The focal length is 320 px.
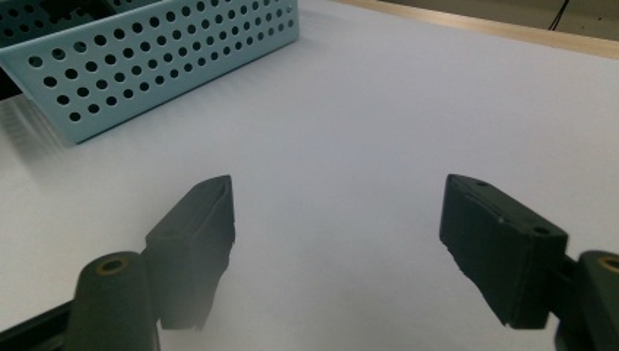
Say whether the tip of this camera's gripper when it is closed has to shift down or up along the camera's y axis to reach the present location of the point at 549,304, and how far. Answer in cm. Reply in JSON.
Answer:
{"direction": "down", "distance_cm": 2.1}

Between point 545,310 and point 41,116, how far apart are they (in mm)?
408

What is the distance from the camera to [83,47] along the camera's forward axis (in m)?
0.240

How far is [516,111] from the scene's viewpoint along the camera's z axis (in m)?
0.244

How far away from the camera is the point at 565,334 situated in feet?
0.209

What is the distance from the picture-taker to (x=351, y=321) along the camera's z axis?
0.144 m

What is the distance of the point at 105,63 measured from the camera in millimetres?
252

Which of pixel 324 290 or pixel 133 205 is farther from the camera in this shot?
pixel 133 205

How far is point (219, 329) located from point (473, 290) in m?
0.121

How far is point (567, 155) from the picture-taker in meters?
0.205

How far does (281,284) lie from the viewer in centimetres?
16.0

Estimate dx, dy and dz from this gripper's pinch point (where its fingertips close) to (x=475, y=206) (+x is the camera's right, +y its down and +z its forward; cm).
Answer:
(3.5, 0.2, -3.0)

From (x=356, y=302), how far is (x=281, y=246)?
0.051 metres

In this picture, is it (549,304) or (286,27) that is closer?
(549,304)

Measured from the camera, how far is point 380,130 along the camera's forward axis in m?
0.242

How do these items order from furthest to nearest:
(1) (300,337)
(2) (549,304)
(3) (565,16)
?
1. (3) (565,16)
2. (1) (300,337)
3. (2) (549,304)

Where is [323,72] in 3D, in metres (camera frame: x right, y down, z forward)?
(0.015, -0.103, 0.320)

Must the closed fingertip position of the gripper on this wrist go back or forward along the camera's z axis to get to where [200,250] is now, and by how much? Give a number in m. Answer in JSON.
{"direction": "back", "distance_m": 0.041}

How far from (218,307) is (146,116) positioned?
210mm

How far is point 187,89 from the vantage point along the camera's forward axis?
31.3 cm

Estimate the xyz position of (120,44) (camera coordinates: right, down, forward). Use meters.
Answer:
(-0.151, -0.104, 0.252)

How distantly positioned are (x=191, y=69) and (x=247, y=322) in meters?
0.247

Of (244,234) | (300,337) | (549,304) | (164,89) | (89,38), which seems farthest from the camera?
(164,89)

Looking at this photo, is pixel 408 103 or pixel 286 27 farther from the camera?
pixel 286 27

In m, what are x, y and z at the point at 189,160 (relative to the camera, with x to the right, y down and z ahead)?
(-0.090, -0.011, 0.239)

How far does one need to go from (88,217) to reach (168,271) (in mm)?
182

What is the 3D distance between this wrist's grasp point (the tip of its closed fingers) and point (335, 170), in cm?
10.5
